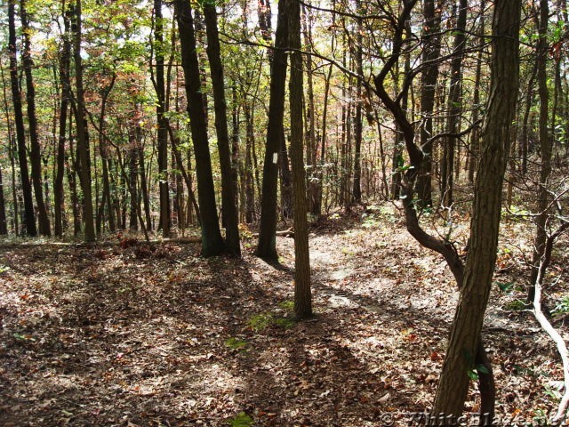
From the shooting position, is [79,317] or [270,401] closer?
[270,401]

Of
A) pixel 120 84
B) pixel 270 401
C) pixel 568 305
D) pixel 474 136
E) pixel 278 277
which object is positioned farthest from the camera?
pixel 120 84

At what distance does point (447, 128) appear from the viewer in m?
10.1

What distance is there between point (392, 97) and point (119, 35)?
9989 millimetres

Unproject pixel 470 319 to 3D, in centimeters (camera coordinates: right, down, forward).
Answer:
(138, 79, 294)

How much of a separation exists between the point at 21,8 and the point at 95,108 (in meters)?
4.43

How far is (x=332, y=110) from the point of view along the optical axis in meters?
22.6

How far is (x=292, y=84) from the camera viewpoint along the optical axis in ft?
20.6

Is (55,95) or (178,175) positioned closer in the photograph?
(55,95)

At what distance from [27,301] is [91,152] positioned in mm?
22327

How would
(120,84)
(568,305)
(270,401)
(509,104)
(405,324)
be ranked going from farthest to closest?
(120,84) > (405,324) > (270,401) > (568,305) > (509,104)

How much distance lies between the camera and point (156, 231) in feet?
62.6

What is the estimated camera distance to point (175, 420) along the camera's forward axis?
4.55 meters

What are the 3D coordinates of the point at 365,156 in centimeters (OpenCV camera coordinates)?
(492, -347, 2394)

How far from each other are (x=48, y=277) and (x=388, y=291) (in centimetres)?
772

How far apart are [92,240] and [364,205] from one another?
35.6 feet

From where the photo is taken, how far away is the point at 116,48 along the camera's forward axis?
11312 mm

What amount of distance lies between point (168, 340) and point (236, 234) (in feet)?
15.8

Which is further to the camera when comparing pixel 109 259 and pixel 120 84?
pixel 120 84

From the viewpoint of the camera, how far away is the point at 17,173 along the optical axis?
27953mm

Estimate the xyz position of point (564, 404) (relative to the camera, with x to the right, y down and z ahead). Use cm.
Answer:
(192, 131, 272)

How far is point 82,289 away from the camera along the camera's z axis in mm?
8633

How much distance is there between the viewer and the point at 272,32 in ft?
37.1
